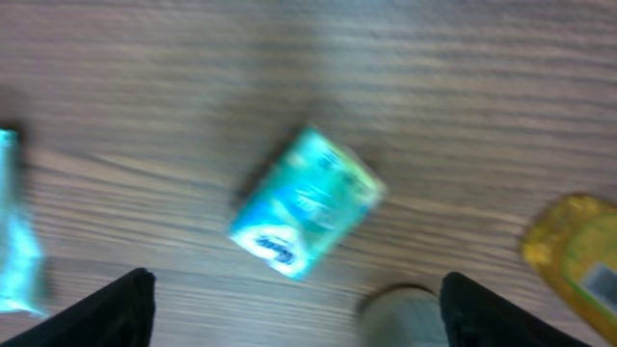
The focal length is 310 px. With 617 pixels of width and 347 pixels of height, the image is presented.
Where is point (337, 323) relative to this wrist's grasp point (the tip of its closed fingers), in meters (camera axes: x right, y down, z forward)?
(0.023, 0.073, 0.128)

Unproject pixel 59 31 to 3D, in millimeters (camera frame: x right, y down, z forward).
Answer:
(-121, -69, 152)

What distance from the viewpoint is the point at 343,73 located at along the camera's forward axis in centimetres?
16.4

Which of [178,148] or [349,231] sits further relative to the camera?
[349,231]

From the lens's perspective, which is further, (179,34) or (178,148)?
(178,148)

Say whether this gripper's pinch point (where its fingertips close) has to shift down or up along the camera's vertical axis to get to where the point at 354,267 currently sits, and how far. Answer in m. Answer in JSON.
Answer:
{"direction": "down", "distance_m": 0.028}

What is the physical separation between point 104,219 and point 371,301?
0.181 m

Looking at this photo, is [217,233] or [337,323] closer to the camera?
[217,233]

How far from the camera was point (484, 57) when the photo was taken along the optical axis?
0.537ft

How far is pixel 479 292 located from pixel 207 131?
145 mm

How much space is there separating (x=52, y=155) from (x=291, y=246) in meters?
0.143

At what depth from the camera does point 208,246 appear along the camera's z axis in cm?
19.7

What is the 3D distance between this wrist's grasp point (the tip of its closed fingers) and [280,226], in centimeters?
6.4

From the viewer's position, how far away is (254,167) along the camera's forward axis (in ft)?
0.590

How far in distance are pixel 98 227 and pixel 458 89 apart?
0.225 metres

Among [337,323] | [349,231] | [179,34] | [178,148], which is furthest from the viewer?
[337,323]

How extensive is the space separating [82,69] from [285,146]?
0.111 metres

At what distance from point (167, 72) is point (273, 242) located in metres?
0.103

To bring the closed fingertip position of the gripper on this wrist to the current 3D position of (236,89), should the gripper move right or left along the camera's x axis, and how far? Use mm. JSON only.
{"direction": "left", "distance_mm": 36}

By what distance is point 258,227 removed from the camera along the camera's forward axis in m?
0.159

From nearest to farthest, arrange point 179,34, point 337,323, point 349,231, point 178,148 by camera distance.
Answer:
point 179,34, point 178,148, point 349,231, point 337,323

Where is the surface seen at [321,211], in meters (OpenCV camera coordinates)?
(0.008, 0.020, 0.154)

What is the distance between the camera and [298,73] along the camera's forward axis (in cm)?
16.3

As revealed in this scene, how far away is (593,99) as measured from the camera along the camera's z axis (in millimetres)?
173

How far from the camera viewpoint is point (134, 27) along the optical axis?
6.02 inches

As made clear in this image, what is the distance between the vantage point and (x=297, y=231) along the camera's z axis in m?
0.157

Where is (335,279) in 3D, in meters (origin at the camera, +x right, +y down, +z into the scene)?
(0.020, 0.072, 0.209)
